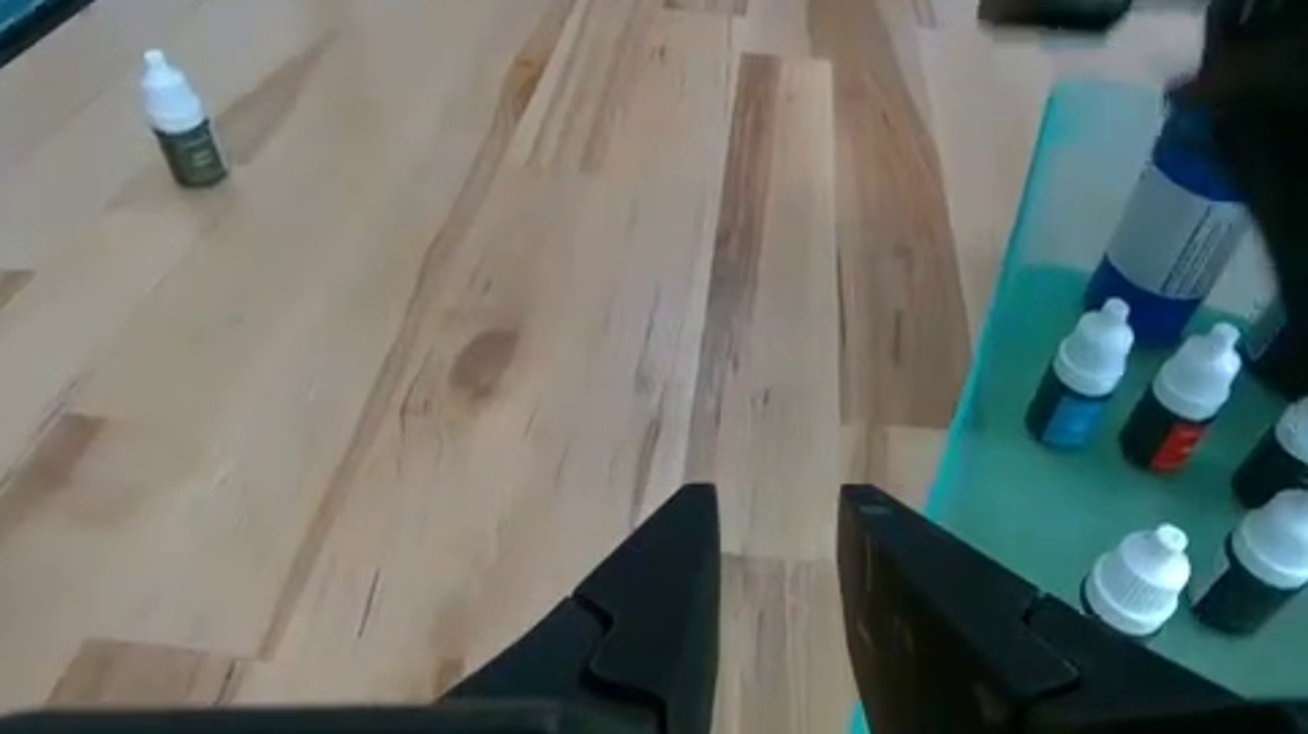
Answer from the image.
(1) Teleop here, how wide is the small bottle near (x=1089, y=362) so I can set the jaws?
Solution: 0.7 inches
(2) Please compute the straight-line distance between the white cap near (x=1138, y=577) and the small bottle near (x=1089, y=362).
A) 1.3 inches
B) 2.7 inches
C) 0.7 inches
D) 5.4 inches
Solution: B
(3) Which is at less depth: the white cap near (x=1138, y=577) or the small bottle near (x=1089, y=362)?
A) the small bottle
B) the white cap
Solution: B
